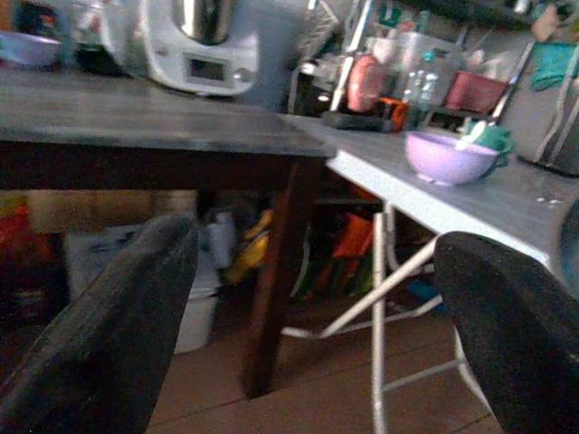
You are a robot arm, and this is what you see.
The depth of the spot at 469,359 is 8.6 cm.
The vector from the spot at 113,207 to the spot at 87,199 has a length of 6.9 cm.
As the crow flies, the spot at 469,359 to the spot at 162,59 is 93.9 cm.
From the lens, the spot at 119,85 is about 83.7 cm away.
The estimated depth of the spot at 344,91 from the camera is 100.8 cm.
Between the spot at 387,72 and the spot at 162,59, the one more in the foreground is the spot at 162,59.
